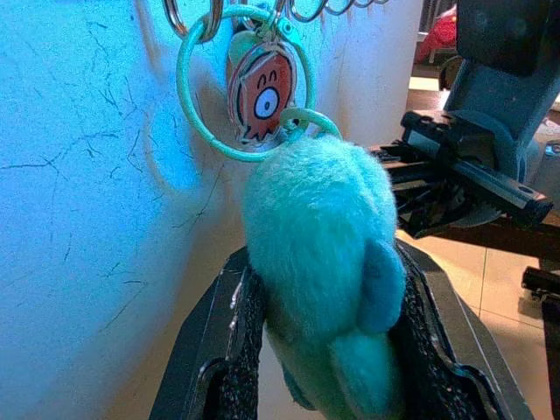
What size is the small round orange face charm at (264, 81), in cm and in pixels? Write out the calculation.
Actual size ~ 3.2 cm
Endpoints: (238, 140), (281, 45)
Size in the image = sqrt((281 - 238)**2 + (140 - 45)**2) = 104 px
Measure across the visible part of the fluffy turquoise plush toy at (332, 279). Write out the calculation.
Actual size ~ 3.1 cm
Endpoints: (265, 288), (404, 270)
Size in the image = sqrt((404 - 265)**2 + (288 - 270)**2) = 140 px
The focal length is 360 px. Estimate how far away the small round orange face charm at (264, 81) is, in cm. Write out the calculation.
Distance from the camera = focal length * actual size / size in the image = 360 * 3.2 / 104 = 11.1 cm
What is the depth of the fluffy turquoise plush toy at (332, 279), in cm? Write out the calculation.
Distance from the camera = focal length * actual size / size in the image = 360 * 3.1 / 140 = 8.0 cm
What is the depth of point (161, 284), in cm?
11.5
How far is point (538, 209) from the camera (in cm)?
12.4
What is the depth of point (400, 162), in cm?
15.6
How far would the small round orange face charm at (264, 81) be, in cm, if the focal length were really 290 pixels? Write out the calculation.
Distance from the camera = focal length * actual size / size in the image = 290 * 3.2 / 104 = 8.9 cm
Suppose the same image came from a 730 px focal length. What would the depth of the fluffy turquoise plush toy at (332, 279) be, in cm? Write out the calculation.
Distance from the camera = focal length * actual size / size in the image = 730 * 3.1 / 140 = 16.2 cm
